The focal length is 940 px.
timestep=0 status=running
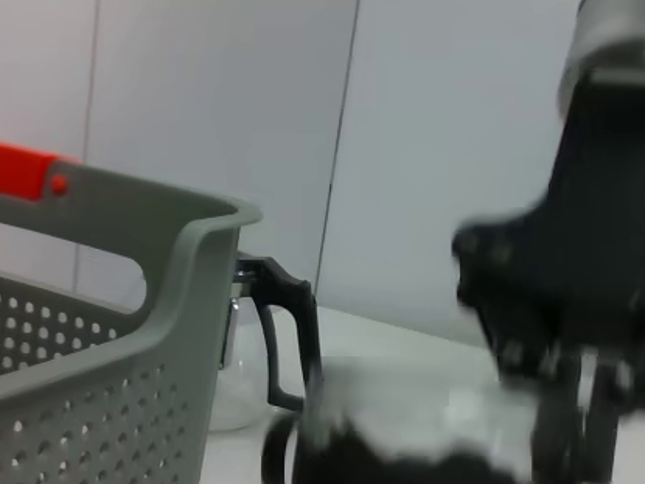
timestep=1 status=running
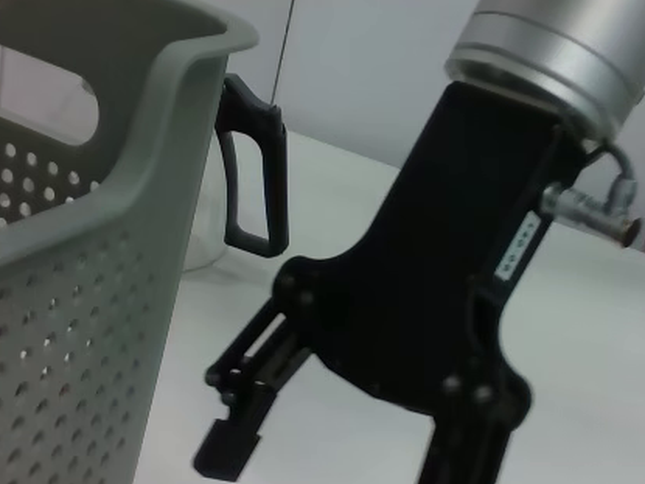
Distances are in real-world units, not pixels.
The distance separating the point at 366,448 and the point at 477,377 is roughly 20.2 cm.
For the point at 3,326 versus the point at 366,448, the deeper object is the point at 366,448.
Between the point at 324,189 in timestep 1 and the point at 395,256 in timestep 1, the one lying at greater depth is the point at 324,189 in timestep 1.
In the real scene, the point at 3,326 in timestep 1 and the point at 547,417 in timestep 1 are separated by 36.9 cm, point to point.
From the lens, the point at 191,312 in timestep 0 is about 34.6 cm away.
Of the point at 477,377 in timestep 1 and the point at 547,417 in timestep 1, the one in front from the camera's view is the point at 477,377 in timestep 1.
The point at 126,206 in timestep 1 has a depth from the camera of 23.9 cm.
